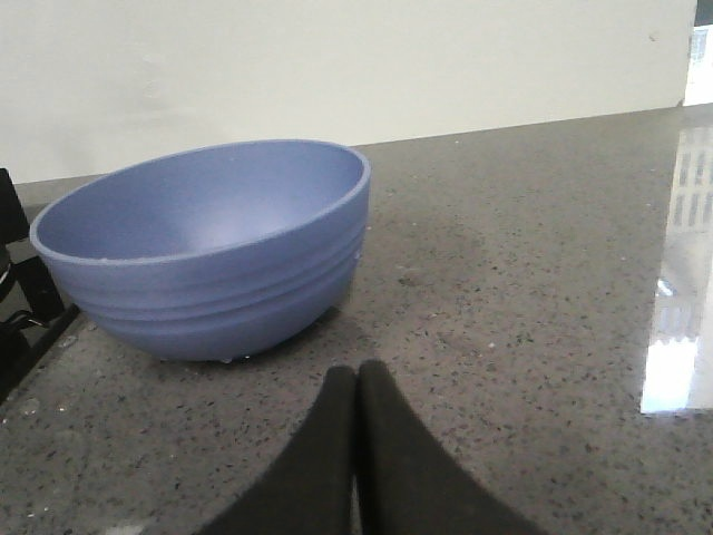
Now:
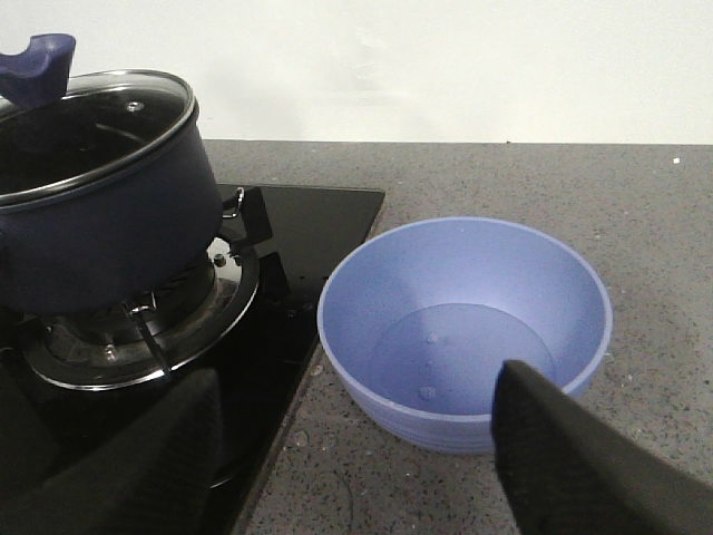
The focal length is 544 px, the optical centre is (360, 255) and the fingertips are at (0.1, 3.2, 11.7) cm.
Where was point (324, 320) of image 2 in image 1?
[46, 228]
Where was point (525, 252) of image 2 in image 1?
[302, 169]
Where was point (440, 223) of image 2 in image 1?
[209, 152]
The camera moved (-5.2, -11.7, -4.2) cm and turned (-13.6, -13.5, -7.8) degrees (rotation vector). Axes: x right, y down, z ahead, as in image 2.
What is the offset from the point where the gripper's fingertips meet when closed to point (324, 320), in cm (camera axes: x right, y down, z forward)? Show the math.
In image 1: (46, 228)
Lens distortion: small
Corrected for the turn = (46, 228) rotated by (13.6, 13.5, 7.8) degrees = (203, 71)
Disparity in y = 71 − 320 = -249 px
Pixels from centre = 71 − 255 = -184 px
Depth = (focal length × move down − pixels from centre × move ahead) ÷ disparity = (544 × (-11.7) − (-184) × (-4.2)) ÷ (-249) = (-6364.8 − 772.8) ÷ (-249) = -7137.6 ÷ (-249) = 28.7 cm
Right of the camera = (x − centre x) × depth ÷ focal length = (324 − 360) × 28.7 ÷ 544 = -1.9 cm
Down from the camera = (y − centre y) × depth ÷ focal length = (320 − 255) × 28.7 ÷ 544 = 3.4 cm
From the fingertips = (right, down, depth) − fingertips = (-1.9, 3.4, 28.7) − (0.1, 3.2, 11.7) = (-2.0, 0.2, 17.0) cm
Would closing now pinch that exact spot? no
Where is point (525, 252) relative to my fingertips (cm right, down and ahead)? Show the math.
In image 1: (302, 169)
Lens distortion: small
Corrected for the turn = (302, 169) rotated by (13.6, 13.5, 7.8) degrees = (454, 29)
Disparity in y = 29 − 252 = -223 px
Pixels from centre = 29 − 255 = -226 px
Depth = (focal length × move down − pixels from centre × move ahead) ÷ disparity = (544 × (-11.7) − (-226) × (-4.2)) ÷ (-223) = (-6364.8 − 949.2) ÷ (-223) = -7314 ÷ (-223) = 32.8 cm
Right of the camera = (x − centre x) × depth ÷ focal length = (525 − 360) × 32.8 ÷ 544 = 9.9 cm
Down from the camera = (y − centre y) × depth ÷ focal length = (252 − 255) × 32.8 ÷ 544 = -0.2 cm
From the fingertips = (right, down, depth) − fingertips = (9.9, -0.2, 32.8) − (0.1, 3.2, 11.7) = (9.8, -3.4, 21.1) cm
Would closing now pinch that exact spot? no
